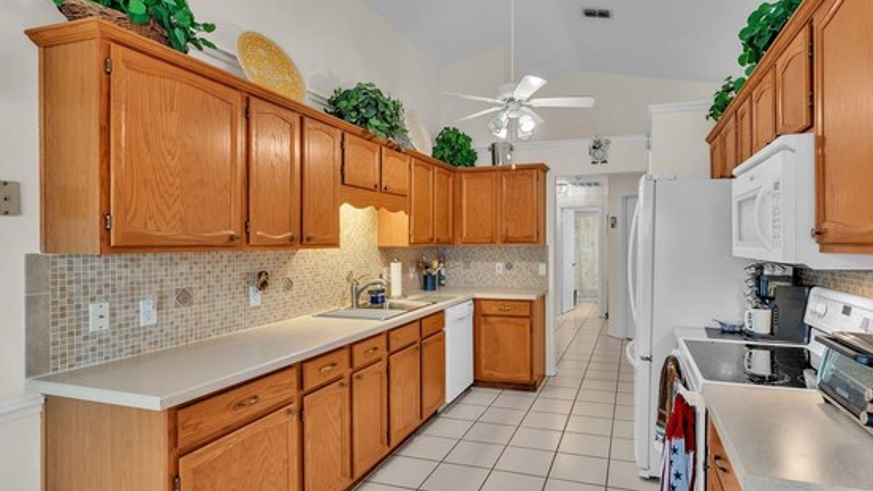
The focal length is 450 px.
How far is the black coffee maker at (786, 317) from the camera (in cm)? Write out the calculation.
Opposite edges: (789, 284), (789, 342)
Real span ~ 28.5 cm
Span in the image = 342 - 284 = 58 px
Depth = focal length * real span / span in the image = 450 * 28.5 / 58 = 221.1 cm
